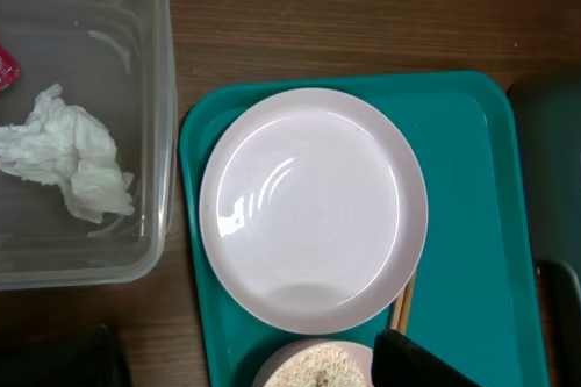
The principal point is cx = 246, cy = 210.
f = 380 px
> x, y, z in metres of the white tissue relative to the camera (x right, y down, z forward)?
-0.114, -0.036, 0.226
